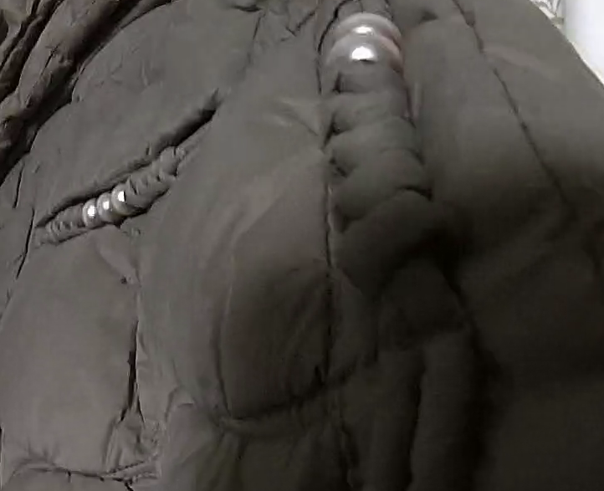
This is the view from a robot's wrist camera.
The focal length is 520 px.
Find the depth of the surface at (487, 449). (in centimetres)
It's about 6 cm away.
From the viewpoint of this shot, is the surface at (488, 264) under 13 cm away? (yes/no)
Yes.
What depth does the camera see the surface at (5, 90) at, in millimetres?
I'd estimate 313 mm.
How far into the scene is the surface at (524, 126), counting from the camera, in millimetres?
I'd estimate 72 mm.
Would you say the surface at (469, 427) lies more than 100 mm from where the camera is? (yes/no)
No.
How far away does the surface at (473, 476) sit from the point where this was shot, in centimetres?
Approximately 6 cm.
